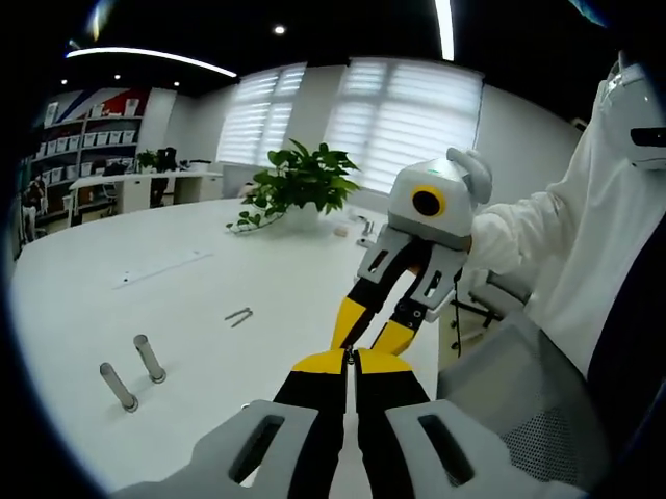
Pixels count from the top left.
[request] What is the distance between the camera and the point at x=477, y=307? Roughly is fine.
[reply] 209 centimetres.
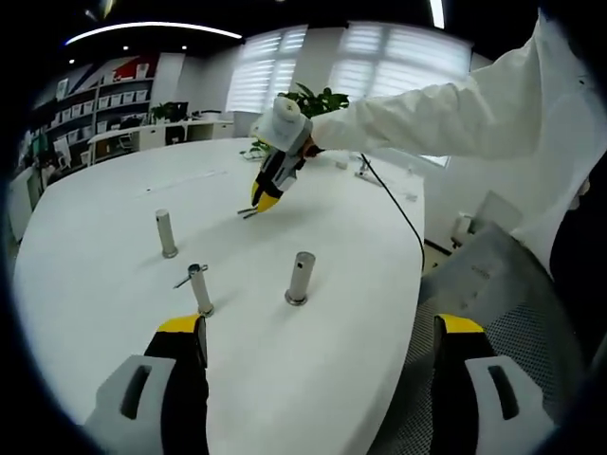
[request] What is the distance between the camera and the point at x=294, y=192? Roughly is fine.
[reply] 51 centimetres.
